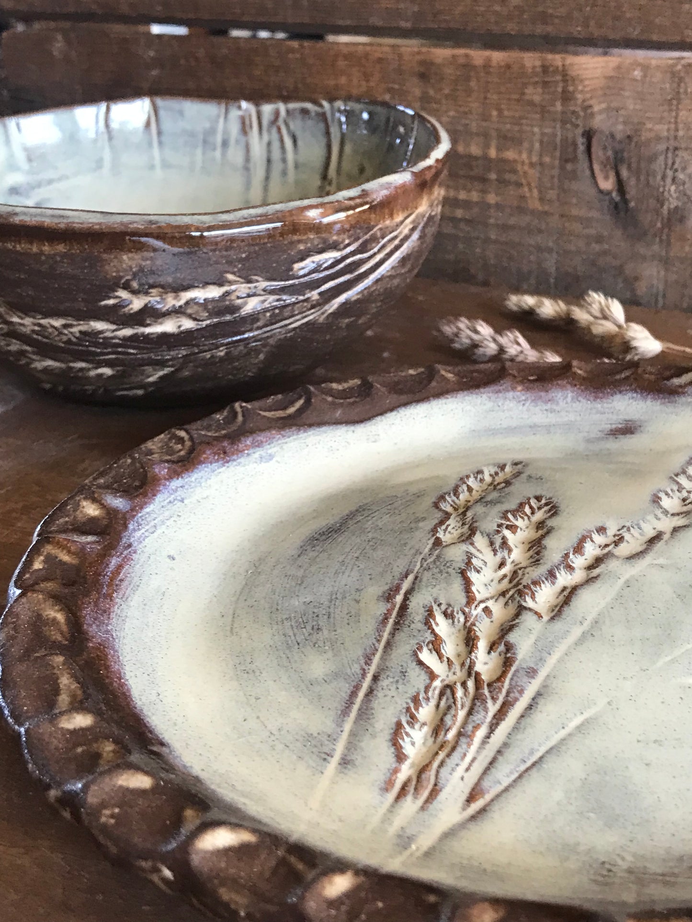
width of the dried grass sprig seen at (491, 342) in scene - 1.0 centimetres.
